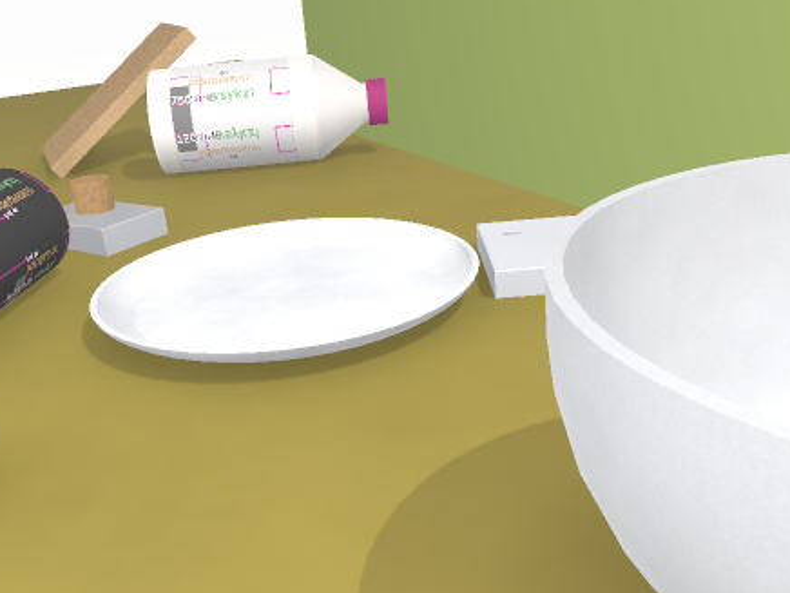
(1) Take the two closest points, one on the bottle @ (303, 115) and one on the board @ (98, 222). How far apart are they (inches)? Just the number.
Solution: 3
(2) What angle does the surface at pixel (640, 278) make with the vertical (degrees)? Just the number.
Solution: 8
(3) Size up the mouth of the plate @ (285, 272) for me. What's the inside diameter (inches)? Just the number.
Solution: 6
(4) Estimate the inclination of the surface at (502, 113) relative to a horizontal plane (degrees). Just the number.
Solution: 90
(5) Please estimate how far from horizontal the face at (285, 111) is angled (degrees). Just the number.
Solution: 82
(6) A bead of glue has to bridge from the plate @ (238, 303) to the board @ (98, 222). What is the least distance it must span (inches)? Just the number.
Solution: 2
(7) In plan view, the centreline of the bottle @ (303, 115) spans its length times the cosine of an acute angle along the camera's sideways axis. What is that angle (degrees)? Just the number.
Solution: 3
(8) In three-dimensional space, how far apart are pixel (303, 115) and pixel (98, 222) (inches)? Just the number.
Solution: 7
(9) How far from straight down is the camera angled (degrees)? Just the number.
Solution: 69
